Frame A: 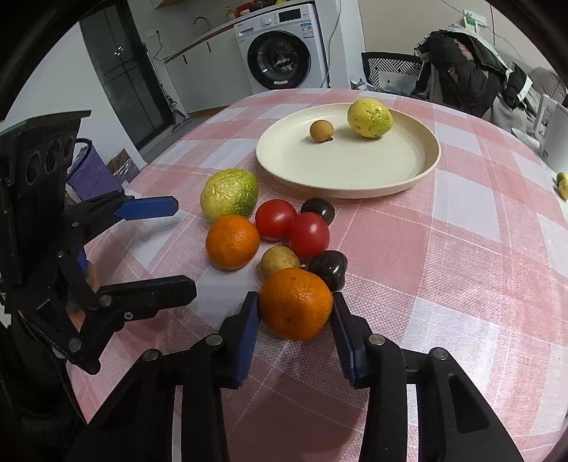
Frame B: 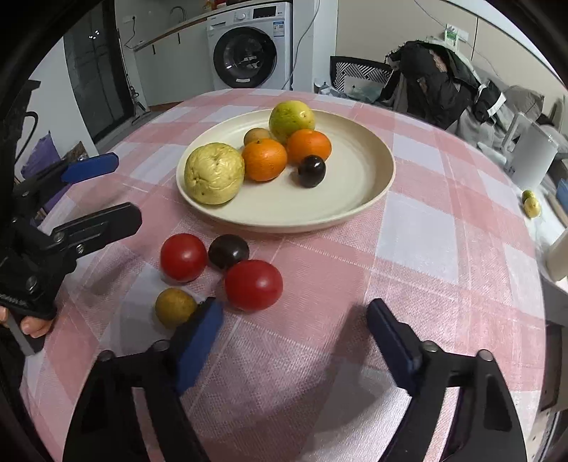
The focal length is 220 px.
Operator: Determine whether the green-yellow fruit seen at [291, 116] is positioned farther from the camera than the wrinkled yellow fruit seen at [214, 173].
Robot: yes
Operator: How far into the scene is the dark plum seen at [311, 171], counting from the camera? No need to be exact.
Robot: approx. 7 inches
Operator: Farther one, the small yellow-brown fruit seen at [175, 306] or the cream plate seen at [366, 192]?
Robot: the cream plate
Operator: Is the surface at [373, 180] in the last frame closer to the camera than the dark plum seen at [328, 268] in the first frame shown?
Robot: no
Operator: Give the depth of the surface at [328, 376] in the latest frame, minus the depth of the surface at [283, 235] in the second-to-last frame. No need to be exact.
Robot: -2 inches
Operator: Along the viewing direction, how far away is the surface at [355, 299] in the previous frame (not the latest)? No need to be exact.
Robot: approx. 5 inches
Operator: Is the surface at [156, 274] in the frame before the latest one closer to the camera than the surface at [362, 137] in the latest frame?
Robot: yes
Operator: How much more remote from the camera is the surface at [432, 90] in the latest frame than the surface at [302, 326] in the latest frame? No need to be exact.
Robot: approx. 20 inches
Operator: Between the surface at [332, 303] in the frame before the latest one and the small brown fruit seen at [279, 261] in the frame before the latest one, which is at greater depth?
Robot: the small brown fruit seen at [279, 261] in the frame before the latest one
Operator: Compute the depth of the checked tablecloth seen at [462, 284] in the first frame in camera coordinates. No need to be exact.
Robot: approx. 5 inches
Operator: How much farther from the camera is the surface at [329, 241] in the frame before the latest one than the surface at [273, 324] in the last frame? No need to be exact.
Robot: 1 inch
